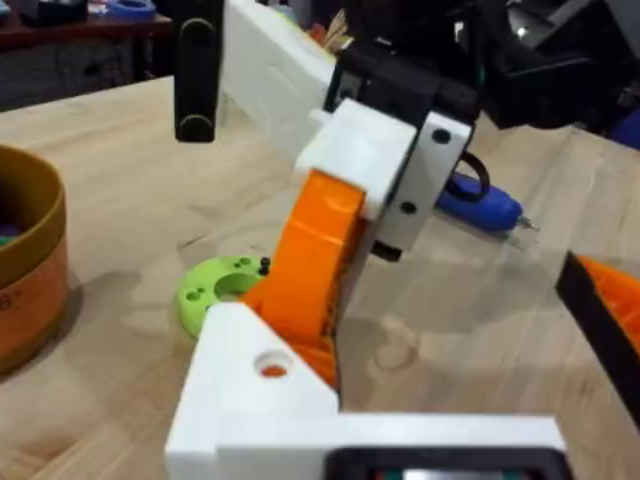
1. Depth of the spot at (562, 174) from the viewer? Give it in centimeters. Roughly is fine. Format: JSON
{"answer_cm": 69}
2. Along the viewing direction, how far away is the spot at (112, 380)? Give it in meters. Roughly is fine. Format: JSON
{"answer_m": 0.29}
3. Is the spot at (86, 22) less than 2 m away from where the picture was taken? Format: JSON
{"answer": true}
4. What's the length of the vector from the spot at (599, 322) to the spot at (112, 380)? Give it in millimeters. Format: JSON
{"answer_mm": 264}
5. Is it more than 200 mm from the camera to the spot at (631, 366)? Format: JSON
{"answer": false}
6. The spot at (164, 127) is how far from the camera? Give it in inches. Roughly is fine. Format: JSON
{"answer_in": 23}
